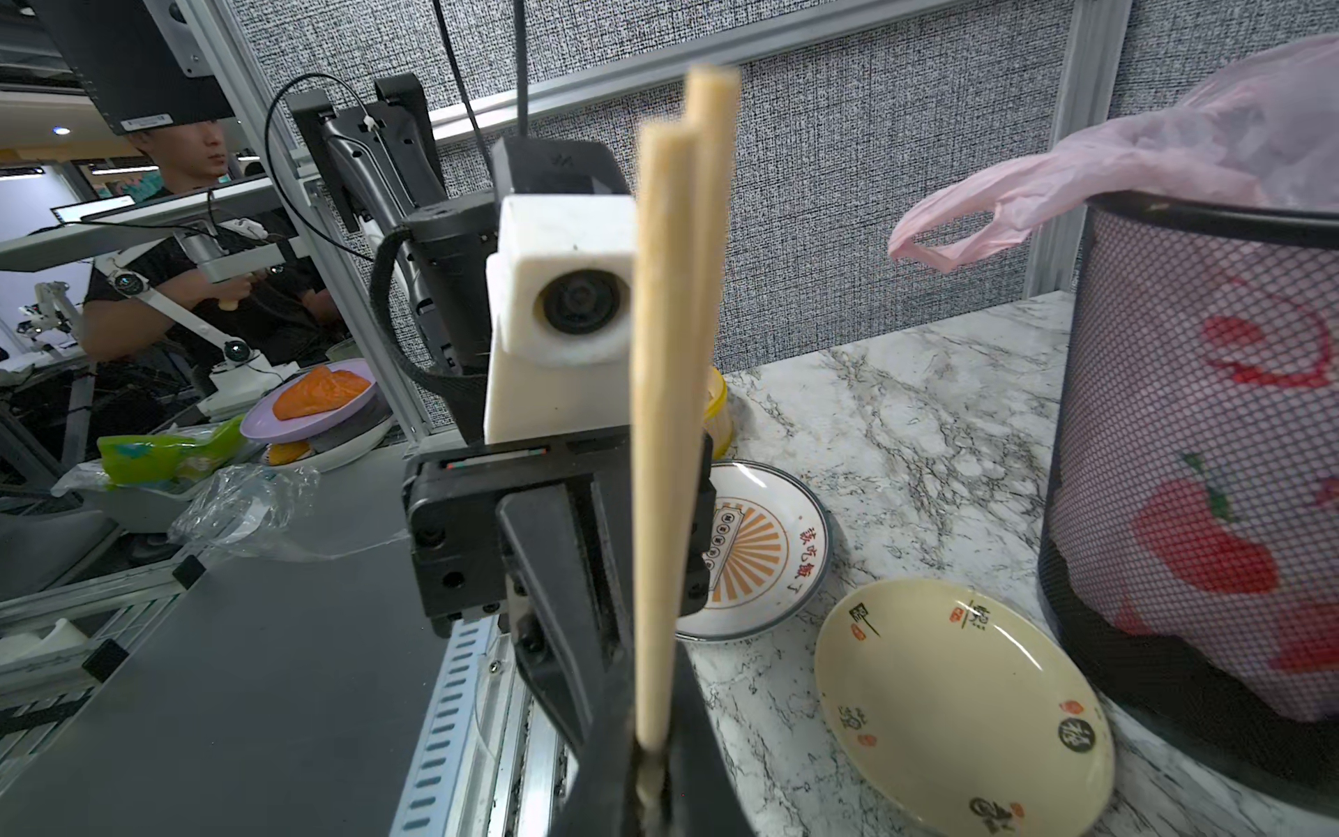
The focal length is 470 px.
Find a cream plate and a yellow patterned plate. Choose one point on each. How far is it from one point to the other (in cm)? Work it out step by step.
Cream plate: pixel (964, 716), depth ≈ 28.9 cm
Yellow patterned plate: pixel (764, 556), depth ≈ 41.7 cm
Offset in the image plane ≈ 10.8 cm
Depth offset = 41.7 − 28.9 = 12.8 cm
Straight-line distance = √(offset in the image plane² + depth offset²) = √(10.8² + 12.8²) = 16.7 cm
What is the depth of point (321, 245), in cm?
64.1
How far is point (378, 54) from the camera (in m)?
0.558
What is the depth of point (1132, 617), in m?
0.259
